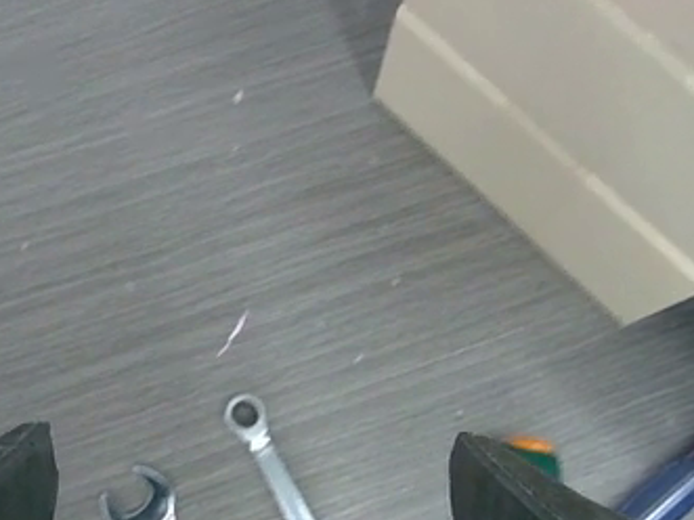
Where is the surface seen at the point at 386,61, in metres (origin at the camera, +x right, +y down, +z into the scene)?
(0.017, -0.090, 0.393)

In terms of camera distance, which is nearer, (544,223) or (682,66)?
(682,66)

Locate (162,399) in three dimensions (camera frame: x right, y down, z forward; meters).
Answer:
(-0.087, 0.066, 0.378)

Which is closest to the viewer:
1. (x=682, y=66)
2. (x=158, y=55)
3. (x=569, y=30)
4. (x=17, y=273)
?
(x=682, y=66)

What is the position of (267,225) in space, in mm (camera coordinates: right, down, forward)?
(-40, -16, 408)

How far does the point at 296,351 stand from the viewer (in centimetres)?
39.2

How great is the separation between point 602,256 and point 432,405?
101 millimetres

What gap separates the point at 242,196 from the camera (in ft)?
1.35

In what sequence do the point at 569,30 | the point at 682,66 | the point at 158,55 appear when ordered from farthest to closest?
the point at 158,55 → the point at 569,30 → the point at 682,66

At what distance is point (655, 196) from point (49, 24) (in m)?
0.30

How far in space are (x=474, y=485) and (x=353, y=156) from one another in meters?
0.30

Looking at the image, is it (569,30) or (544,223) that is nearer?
(569,30)

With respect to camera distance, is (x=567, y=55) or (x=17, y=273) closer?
(x=567, y=55)

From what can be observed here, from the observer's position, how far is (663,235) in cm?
33.5

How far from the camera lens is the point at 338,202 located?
0.42 meters

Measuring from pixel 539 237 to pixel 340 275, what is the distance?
3.81 inches

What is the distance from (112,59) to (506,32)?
0.688 feet

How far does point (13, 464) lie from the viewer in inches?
4.60

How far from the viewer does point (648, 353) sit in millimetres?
412

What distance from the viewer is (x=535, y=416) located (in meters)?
0.40

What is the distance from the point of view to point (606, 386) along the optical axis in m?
0.40

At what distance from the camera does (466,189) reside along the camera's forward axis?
425mm

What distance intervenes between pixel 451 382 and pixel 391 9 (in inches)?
7.79
